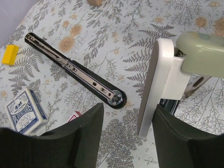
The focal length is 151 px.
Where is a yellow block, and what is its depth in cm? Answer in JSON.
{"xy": [10, 53], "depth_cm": 36.7}
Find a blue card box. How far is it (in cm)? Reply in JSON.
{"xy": [24, 113], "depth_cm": 30.3}
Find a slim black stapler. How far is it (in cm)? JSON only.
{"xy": [73, 68], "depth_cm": 29.6}
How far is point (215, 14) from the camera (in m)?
0.282
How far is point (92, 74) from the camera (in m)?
0.292
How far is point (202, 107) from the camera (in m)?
0.246
